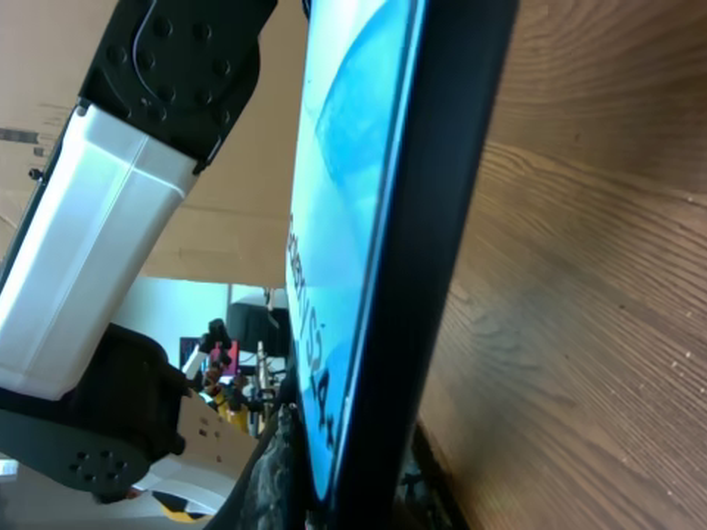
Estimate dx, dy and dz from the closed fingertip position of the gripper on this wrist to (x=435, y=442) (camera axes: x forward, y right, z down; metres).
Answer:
(0.479, 0.101, 0.177)

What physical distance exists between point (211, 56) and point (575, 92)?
30.1 centimetres

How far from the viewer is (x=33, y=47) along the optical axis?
75.5 centimetres

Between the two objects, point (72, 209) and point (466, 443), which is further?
point (466, 443)

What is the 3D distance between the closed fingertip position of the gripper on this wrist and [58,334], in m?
0.221

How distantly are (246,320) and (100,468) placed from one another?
3370 mm

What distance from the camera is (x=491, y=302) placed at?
1.553 ft

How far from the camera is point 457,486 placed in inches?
20.28

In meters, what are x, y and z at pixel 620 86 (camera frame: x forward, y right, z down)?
(0.332, 0.182, -0.122)

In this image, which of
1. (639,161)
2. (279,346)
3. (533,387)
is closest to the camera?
(639,161)

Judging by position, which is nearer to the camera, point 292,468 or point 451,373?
point 292,468

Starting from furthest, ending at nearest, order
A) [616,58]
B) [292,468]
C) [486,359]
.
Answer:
[486,359] → [616,58] → [292,468]

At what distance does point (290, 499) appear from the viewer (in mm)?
62

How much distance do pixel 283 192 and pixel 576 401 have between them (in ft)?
2.216

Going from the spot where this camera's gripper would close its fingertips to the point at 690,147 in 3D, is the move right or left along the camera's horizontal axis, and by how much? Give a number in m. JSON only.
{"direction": "right", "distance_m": 0.197}

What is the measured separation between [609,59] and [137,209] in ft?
1.085

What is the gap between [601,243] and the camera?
13.41 inches

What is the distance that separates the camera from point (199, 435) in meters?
0.348

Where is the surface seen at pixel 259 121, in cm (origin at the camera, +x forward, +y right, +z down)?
(87.1, -17.3, -26.4)

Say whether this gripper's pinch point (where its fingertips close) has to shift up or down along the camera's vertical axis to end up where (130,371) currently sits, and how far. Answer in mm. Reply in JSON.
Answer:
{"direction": "down", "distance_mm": 39}

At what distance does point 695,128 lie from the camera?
0.908 feet

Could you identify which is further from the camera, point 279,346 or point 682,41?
point 279,346

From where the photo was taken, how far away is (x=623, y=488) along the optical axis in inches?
12.14

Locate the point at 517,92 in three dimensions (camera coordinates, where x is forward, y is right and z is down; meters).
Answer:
(0.452, 0.153, -0.162)

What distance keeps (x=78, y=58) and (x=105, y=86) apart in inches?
29.00

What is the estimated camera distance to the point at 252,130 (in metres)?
0.873

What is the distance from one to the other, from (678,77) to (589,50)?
89 millimetres
